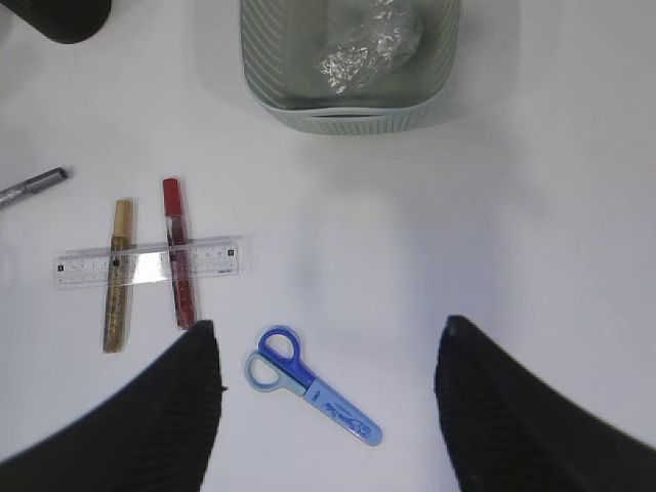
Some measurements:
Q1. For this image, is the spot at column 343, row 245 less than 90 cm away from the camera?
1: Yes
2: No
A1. 1

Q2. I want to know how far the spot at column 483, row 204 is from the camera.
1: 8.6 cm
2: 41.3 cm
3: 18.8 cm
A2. 2

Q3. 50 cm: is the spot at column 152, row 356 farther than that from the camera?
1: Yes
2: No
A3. 2

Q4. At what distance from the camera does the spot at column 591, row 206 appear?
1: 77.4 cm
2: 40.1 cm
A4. 2

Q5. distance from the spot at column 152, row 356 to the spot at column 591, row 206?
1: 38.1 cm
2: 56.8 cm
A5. 1

